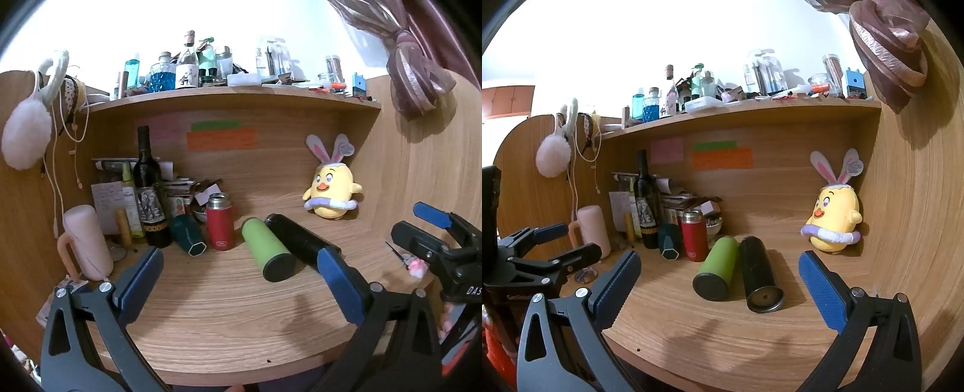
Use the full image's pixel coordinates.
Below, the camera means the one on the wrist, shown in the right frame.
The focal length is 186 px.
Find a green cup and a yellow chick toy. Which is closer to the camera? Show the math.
Green cup: at (717, 268), depth ≈ 32.1 cm
Yellow chick toy: at (834, 220), depth ≈ 37.3 cm
Comparison: 32.1 < 37.3
Closer to the camera: green cup
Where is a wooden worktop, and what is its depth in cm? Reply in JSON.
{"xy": [723, 340], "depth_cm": 21.7}
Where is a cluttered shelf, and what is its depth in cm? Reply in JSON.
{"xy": [753, 109], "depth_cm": 32.2}
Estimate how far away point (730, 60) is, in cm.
51.3
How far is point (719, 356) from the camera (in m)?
0.189
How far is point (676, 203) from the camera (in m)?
0.552
